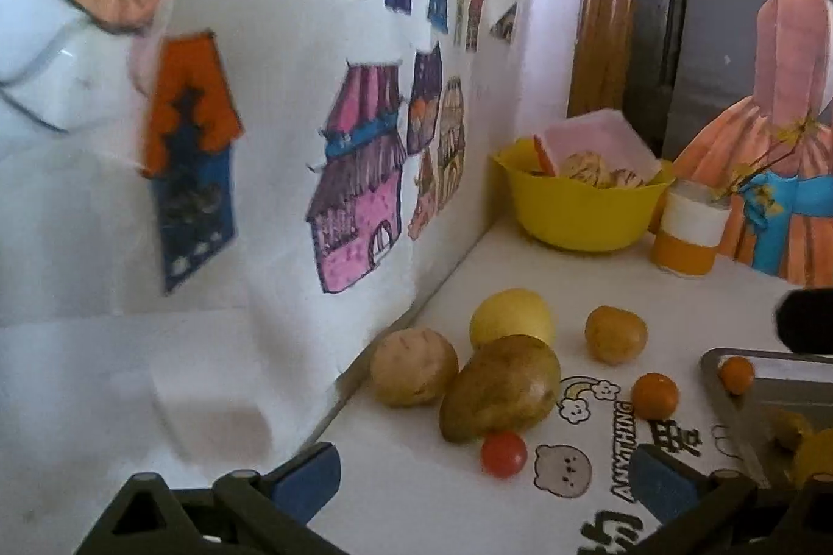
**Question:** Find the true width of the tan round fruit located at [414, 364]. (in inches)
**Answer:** The real width of the tan round fruit located at [414, 364] is roughly 1.9 inches.

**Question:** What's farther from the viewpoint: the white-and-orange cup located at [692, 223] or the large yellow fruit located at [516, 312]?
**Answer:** Of the white-and-orange cup located at [692, 223] and the large yellow fruit located at [516, 312], the camera is farther from the white-and-orange cup.

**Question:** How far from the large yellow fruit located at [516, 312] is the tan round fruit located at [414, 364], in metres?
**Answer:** Measured in 3D, the distance from the tan round fruit located at [414, 364] to the large yellow fruit located at [516, 312] is 0.078 metres.

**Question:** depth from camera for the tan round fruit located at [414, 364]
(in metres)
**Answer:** The estimated depth of the tan round fruit located at [414, 364] from the camera is 0.240 metres.

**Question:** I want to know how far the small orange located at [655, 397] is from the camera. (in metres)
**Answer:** The camera is separated from the small orange located at [655, 397] by 0.271 metres.

